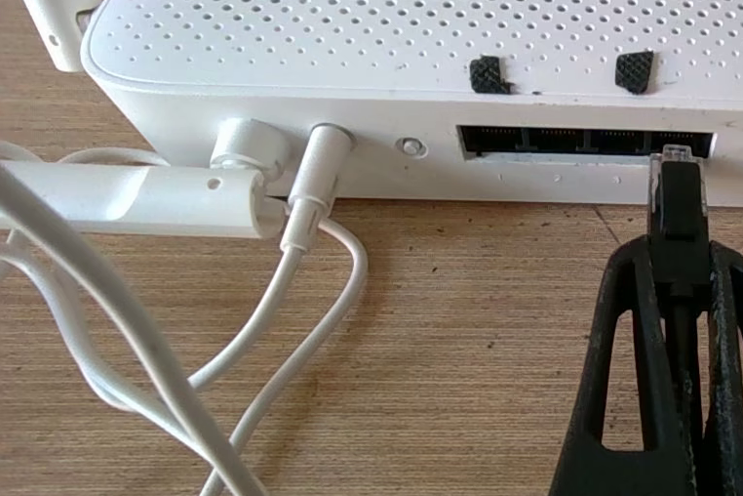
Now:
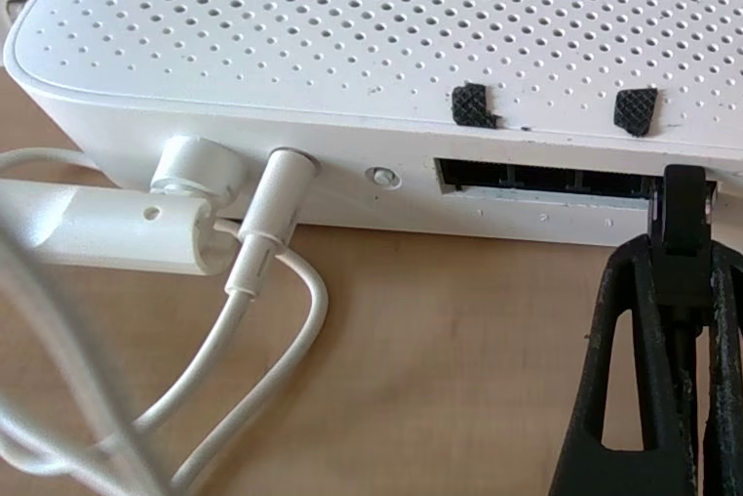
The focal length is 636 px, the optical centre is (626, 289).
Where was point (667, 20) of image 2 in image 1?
out of view
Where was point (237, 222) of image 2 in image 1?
[285, 194]
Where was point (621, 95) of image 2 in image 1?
[621, 58]
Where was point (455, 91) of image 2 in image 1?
[472, 63]
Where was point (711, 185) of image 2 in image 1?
[707, 138]
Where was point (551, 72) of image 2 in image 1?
[557, 43]
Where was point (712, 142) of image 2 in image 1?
[705, 95]
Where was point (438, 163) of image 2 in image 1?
[460, 130]
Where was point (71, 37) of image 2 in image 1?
[137, 37]
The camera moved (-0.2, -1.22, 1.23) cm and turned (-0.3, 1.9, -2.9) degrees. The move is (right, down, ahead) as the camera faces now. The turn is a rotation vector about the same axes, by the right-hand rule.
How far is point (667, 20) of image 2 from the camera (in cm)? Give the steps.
Match in image 1: out of view, so can't triangulate
Depth ≈ 12.8 cm
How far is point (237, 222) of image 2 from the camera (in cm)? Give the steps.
Match in image 1: (285, 194)
Lens distortion: small
Corrected for the turn = (285, 194) rotated by (0.3, -1.9, 2.9) degrees = (263, 171)
Disparity in y = 171 - 222 = -51 px
Pixels from centre = 171 - 289 = -118 px
Depth = (focal length · move down - pixels from centre · move ahead) / disparity = (636 · (-1.22) - (-118) · 1.23) / (-51) = (-775.92 - (-145.14)) / (-51) = -630.78 / (-51) = 12.4 cm
